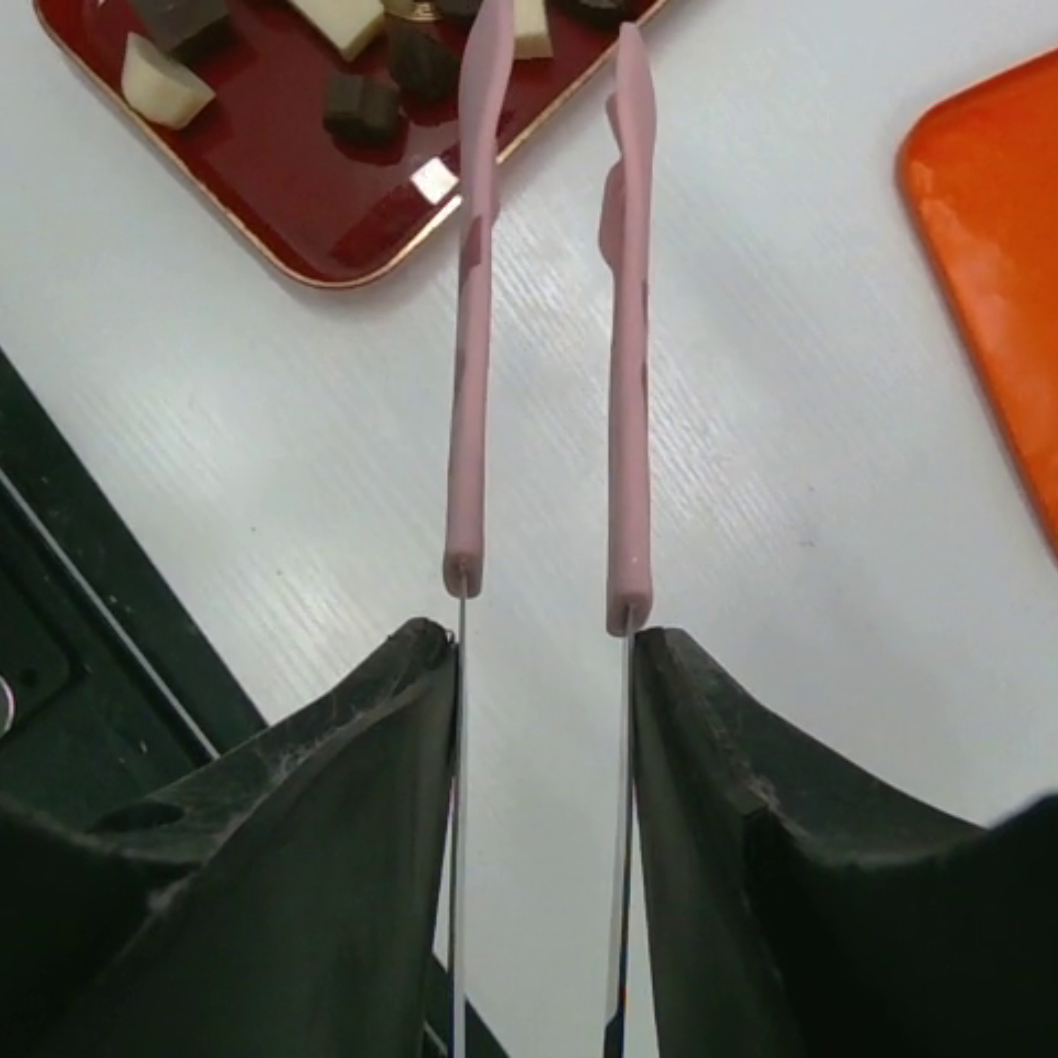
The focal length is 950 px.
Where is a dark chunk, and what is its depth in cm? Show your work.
Location: (362, 120)
Edge pixels: (324, 106), (403, 114)
Span in pixels = √((403 − 324)² + (114 − 106)²) = 79 px
Real span ≈ 2.7 cm
Distance from the camera = focal length × real span ÷ span in pixels = 950 × 2.7 ÷ 79 = 32.5 cm
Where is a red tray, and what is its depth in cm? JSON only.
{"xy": [336, 208], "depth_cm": 33.9}
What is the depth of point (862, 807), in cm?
7.5
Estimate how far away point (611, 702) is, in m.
0.338
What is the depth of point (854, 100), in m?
0.341
